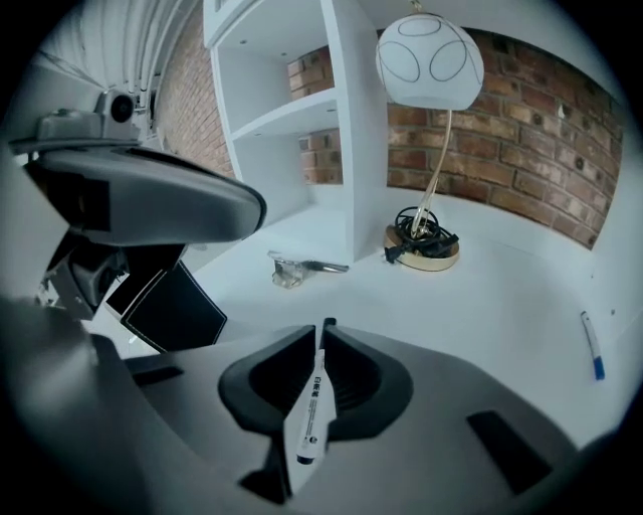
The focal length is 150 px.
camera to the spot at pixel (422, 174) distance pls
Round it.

Roughly 14 in.

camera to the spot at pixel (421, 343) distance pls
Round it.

Roughly 5 in.

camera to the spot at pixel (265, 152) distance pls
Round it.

Roughly 13 in.

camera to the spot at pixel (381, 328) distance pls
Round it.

Roughly 6 in.

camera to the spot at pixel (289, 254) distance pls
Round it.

Roughly 12 in.

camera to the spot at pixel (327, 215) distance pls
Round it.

Roughly 17 in.

